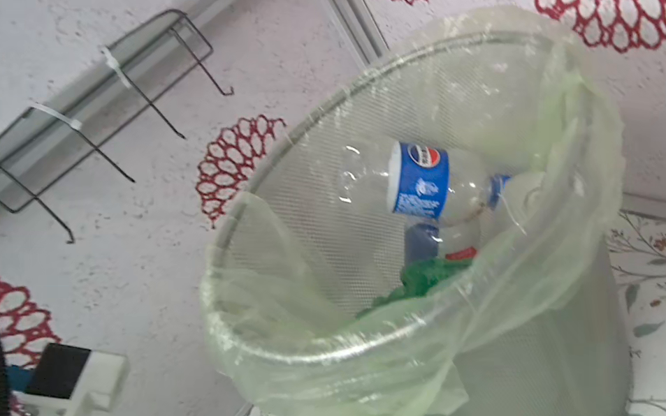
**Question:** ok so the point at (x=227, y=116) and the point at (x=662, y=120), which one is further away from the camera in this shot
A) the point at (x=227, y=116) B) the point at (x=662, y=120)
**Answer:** A) the point at (x=227, y=116)

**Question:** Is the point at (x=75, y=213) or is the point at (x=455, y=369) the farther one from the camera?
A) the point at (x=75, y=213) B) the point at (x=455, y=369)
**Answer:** A) the point at (x=75, y=213)

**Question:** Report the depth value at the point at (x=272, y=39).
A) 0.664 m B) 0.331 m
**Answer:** A) 0.664 m

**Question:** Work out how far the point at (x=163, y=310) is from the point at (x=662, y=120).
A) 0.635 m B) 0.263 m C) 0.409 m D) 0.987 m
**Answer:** A) 0.635 m

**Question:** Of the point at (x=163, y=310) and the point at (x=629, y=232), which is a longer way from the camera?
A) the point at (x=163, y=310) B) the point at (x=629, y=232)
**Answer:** A) the point at (x=163, y=310)

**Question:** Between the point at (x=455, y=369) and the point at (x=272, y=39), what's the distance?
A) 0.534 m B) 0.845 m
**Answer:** A) 0.534 m

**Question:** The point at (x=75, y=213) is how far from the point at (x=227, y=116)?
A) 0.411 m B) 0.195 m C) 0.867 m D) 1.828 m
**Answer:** B) 0.195 m

